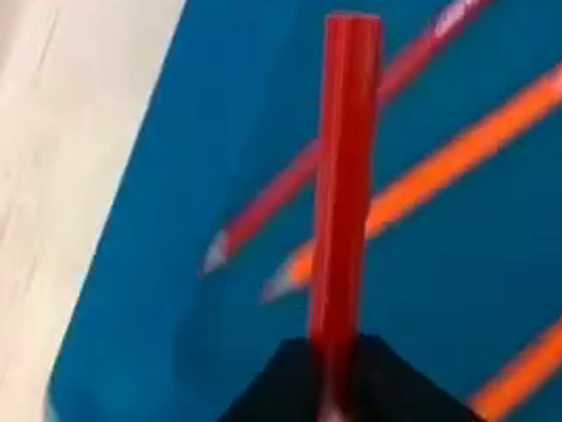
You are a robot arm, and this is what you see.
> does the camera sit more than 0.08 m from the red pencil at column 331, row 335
Yes
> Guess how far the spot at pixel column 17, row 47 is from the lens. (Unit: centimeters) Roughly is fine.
Roughly 26 cm
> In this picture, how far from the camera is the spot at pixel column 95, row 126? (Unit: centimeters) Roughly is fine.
Roughly 26 cm
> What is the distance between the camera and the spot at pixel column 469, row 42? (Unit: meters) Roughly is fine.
Roughly 0.23 m
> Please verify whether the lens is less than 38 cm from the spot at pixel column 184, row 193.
Yes
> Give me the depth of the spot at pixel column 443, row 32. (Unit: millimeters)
Roughly 227 mm
